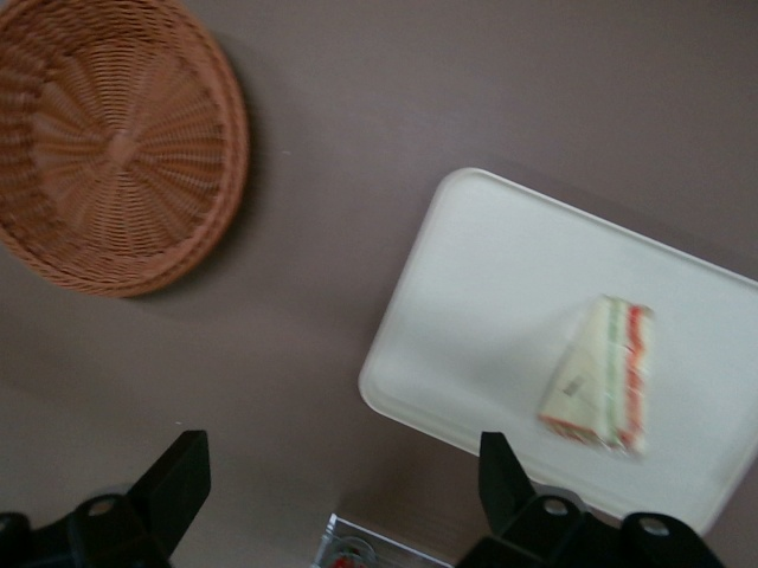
one word, left or right: which side of the tray located at (x=487, y=297) is the basket located at (x=113, y=135) on in the picture?
Answer:
Left.
For the sandwich, the stationary target, which direction must the basket located at (x=113, y=135) be moved horizontally in the image?
Answer:
Right.
Does the sandwich have a width below 20 cm? Yes or no?
Answer:
Yes.
Say whether the tray located at (x=487, y=297) appears up or down from the basket located at (x=113, y=135) in the image.
Answer:
Down.
The sandwich is the goal: which vertical direction on screen gets the basket located at (x=113, y=135) there?
Answer:
Down.
